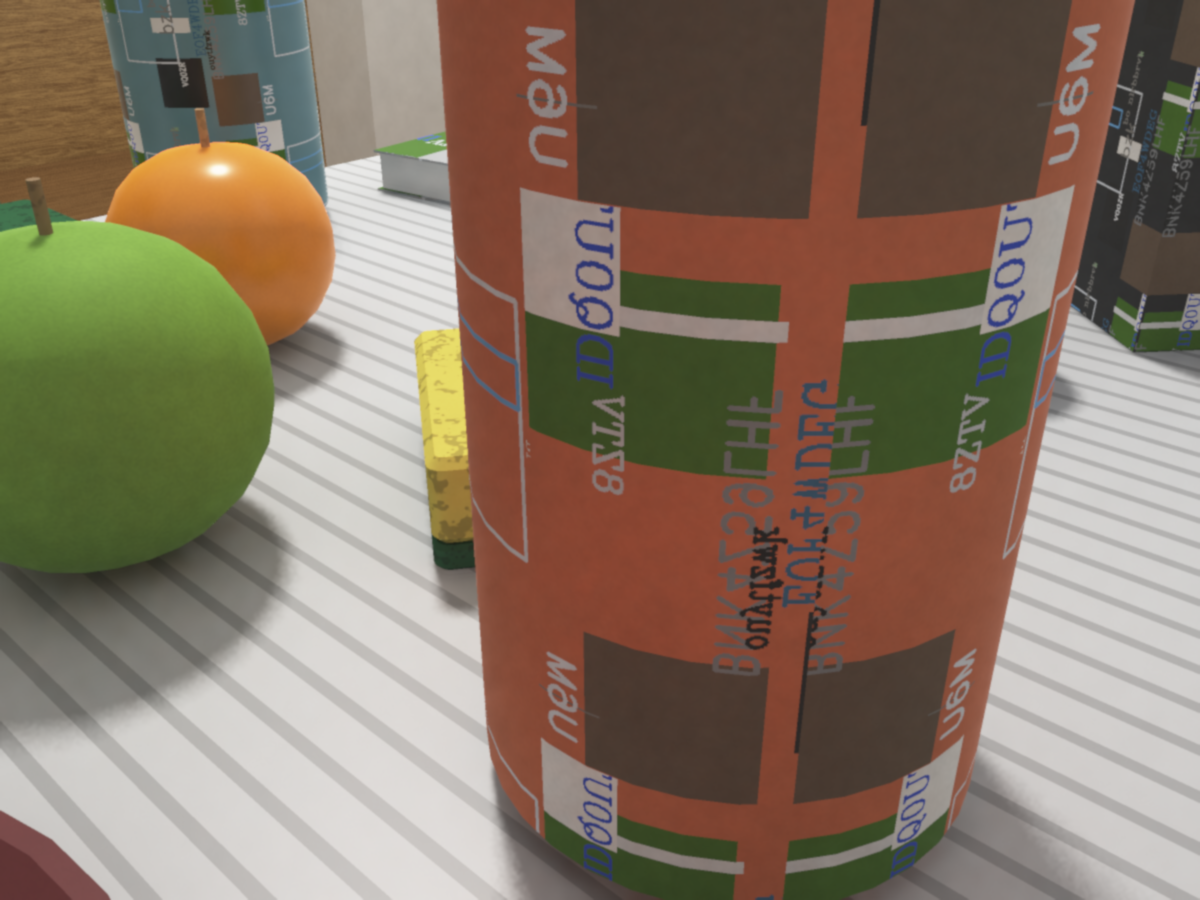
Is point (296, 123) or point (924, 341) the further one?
point (296, 123)

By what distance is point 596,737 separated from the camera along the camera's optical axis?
0.450 feet

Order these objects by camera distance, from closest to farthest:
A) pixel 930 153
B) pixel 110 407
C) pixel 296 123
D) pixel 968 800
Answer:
pixel 930 153 → pixel 968 800 → pixel 110 407 → pixel 296 123

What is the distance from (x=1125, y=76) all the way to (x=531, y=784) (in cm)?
28.0

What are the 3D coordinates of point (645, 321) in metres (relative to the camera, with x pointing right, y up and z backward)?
(0.004, 0.013, -0.108)

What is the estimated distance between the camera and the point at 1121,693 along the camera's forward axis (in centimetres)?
19.0

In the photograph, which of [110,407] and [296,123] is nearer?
[110,407]

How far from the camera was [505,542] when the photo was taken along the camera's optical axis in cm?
13.7

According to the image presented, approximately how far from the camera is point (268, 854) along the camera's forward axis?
0.524 ft

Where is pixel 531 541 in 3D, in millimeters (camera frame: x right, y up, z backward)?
(-8, -11, -131)

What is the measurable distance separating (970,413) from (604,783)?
65mm

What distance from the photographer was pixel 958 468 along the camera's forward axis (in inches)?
4.64

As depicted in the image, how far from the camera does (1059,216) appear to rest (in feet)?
0.364

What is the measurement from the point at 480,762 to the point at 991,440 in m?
0.098

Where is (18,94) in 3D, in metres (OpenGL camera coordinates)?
(-1.809, 1.106, -3.401)

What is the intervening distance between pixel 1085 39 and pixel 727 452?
51 mm

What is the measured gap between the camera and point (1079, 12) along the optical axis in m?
0.099

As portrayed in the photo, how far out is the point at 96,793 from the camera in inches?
6.71

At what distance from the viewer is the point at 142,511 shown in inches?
7.86

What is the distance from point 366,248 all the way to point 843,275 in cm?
33.6

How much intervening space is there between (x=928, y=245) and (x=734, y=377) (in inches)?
0.87

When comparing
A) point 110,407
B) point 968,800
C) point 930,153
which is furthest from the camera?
point 110,407
